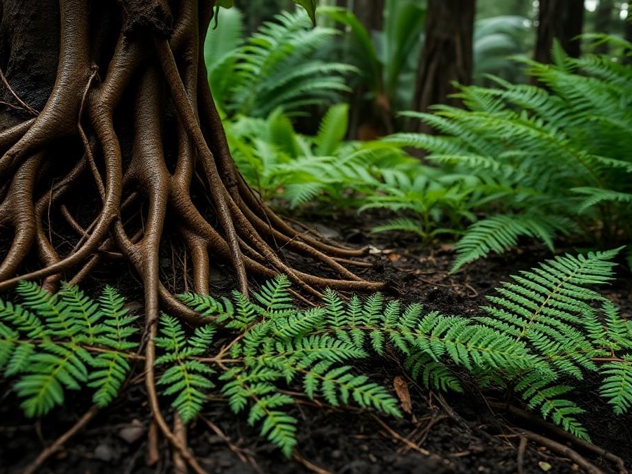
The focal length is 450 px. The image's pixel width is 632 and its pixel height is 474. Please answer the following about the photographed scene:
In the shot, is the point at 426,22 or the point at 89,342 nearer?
the point at 89,342

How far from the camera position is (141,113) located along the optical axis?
71.4 inches

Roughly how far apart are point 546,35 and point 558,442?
232 inches

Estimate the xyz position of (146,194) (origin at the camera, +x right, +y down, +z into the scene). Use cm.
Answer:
(-65, -16, 177)

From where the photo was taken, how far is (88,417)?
3.54 feet

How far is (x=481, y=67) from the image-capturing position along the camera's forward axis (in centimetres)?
1067

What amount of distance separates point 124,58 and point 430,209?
2.23 m

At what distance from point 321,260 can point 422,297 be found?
0.49 meters

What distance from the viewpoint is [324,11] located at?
20.6 feet

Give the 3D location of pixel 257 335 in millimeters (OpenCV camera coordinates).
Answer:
(-167, 284, 1328)

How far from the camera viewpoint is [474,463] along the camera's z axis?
3.91 ft

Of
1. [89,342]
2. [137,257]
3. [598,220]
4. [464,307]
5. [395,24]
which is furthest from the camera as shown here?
[395,24]

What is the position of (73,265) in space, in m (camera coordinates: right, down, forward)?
(-0.77, 0.09, 1.46)

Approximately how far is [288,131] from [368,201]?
1.13m

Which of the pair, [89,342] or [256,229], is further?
[256,229]

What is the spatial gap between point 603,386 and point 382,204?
1.85 metres

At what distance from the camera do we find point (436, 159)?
324 cm

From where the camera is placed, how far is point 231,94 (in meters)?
6.14

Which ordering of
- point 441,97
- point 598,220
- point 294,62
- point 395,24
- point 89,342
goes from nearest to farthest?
point 89,342 < point 598,220 < point 441,97 < point 294,62 < point 395,24

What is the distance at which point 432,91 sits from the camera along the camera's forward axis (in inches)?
204

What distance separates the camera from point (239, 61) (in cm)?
707

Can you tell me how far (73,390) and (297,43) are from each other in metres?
5.24

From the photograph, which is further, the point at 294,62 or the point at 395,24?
the point at 395,24
